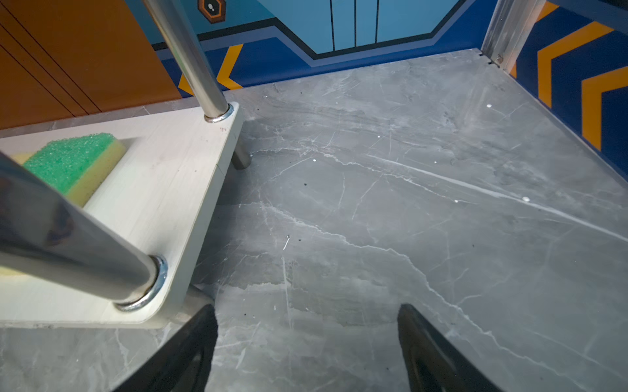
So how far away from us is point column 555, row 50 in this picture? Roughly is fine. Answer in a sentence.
Point column 555, row 50 appears at a camera distance of 28 cm.
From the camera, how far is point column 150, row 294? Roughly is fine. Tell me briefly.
The camera depth at point column 150, row 294 is 12 cm.
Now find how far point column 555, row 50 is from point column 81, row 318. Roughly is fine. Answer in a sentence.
A string stretched from point column 81, row 318 to point column 555, row 50 would measure 53 cm.
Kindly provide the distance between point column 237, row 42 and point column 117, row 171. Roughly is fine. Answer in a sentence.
A straight line from point column 237, row 42 to point column 117, row 171 would be 30 cm long.
